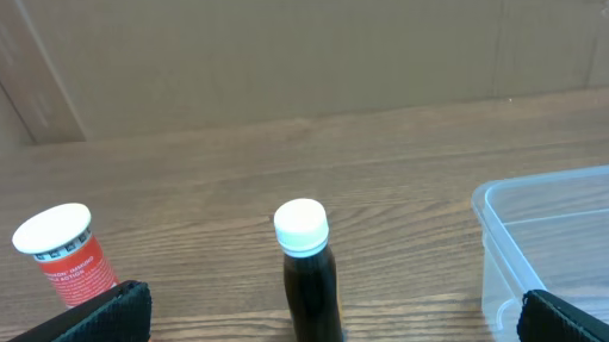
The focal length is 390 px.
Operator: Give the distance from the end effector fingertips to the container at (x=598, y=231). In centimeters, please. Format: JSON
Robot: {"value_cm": 26.0}
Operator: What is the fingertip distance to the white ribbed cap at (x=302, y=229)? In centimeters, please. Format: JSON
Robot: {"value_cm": 11.4}
